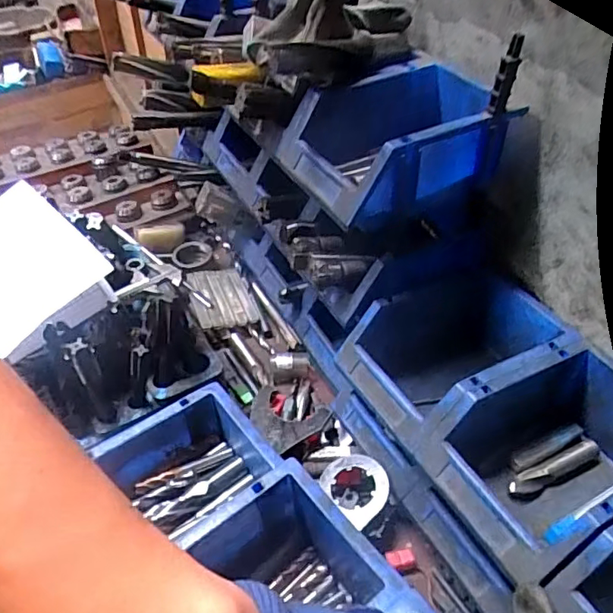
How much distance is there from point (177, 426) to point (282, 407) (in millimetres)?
123

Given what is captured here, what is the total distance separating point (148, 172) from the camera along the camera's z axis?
71.7cm

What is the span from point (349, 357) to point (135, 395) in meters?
0.19

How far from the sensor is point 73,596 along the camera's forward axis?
0.18m

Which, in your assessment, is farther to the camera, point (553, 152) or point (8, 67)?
point (8, 67)

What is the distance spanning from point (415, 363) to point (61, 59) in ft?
4.72

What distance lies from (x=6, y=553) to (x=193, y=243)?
0.53m

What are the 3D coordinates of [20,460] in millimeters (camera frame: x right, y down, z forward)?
(-95, 51, 183)

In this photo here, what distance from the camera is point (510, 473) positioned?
15.66 inches

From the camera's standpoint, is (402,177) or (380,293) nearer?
(402,177)

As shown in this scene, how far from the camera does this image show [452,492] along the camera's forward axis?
359mm

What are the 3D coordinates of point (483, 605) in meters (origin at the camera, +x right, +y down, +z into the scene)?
(0.119, 0.200, 0.369)

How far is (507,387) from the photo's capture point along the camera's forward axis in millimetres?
372

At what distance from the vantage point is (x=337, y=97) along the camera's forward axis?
1.381 ft

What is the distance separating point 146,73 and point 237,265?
30.2 cm

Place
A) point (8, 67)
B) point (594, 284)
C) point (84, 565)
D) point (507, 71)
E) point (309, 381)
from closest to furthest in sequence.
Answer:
point (84, 565)
point (507, 71)
point (594, 284)
point (309, 381)
point (8, 67)

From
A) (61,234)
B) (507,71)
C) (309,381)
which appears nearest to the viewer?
(507,71)

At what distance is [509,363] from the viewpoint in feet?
1.27

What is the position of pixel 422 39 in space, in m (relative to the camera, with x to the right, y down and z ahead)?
(0.101, -0.234, 0.483)

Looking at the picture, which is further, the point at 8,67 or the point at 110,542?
the point at 8,67

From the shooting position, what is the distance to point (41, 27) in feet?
5.48

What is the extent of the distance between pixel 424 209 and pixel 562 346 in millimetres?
142

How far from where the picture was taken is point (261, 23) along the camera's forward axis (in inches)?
16.75
